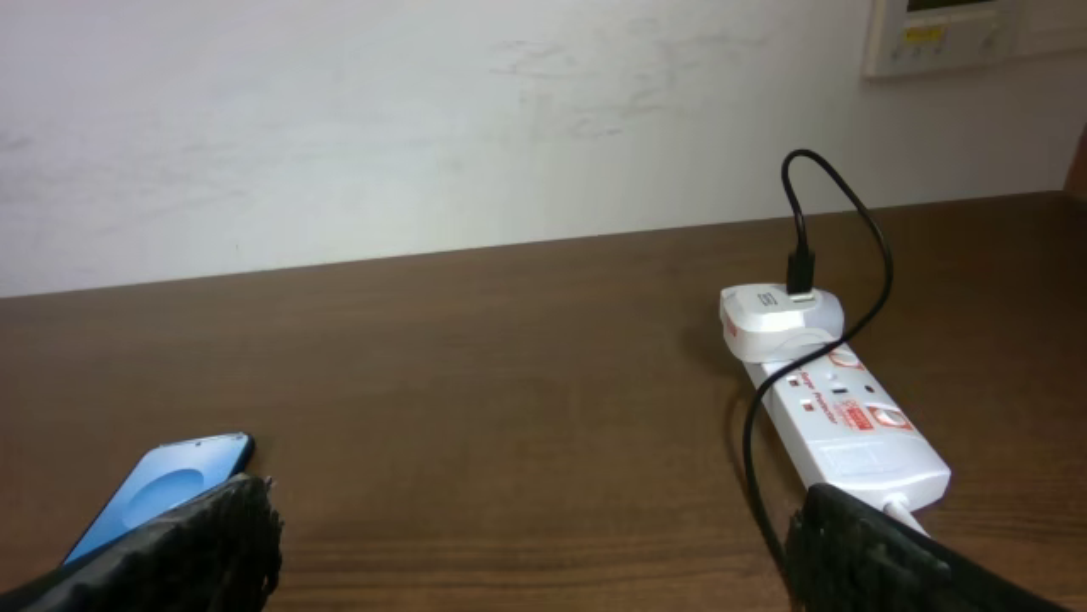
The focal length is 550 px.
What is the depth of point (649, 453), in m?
0.33
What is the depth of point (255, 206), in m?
0.61
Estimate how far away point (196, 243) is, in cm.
63.0
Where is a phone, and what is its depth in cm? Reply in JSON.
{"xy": [182, 468], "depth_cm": 35.3}
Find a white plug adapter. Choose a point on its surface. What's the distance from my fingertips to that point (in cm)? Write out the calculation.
Where the fingertips would meet: at (537, 507), depth ≈ 9.5 cm
White plug adapter: at (778, 323), depth ≈ 34.2 cm
Forward = object depth - fingertip depth = 34.2 - 9.5 = 24.7 cm
Right of the fingertips ≈ 14.9 cm
Down from the fingertips ≈ -2.3 cm
Straight-line distance = √(forward² + right² + down²) = √(24.7² + 14.9² + (-2.3)²) = 28.9 cm
